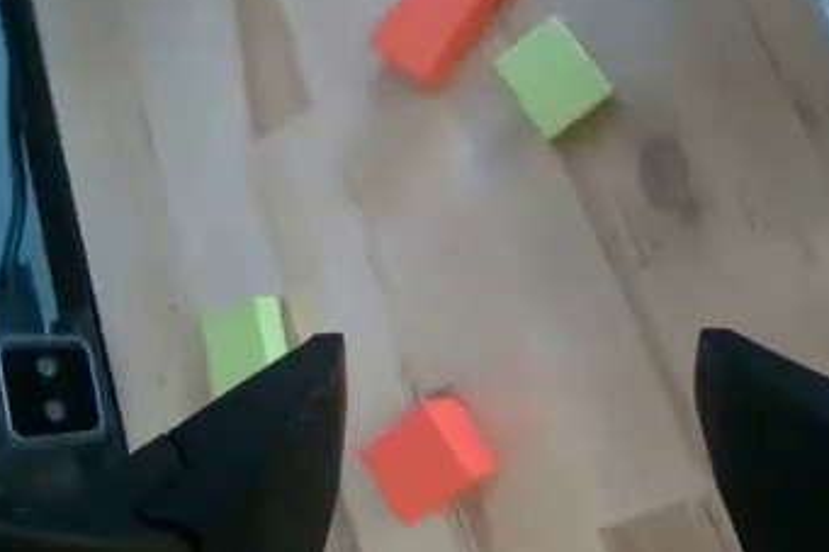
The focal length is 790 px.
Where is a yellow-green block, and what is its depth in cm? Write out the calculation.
Position in the image: (241, 341)
Endpoints: (207, 357), (287, 329)
Apparent size = √((287 − 207)² + (357 − 329)²) = 85 px
Physical size ≈ 3.3 cm
Distance = focal length × physical size ÷ apparent size = 790 × 3.3 ÷ 85 = 30.7 cm
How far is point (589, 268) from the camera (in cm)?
27.5
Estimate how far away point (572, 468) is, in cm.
26.7
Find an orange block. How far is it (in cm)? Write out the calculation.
Position in the image: (424, 455)
Endpoints: (384, 497), (476, 421)
Apparent size = √((476 − 384)² + (497 − 421)²) = 119 px
Physical size ≈ 4.0 cm
Distance = focal length × physical size ÷ apparent size = 790 × 4.0 ÷ 119 = 26.6 cm
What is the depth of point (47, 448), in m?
0.30
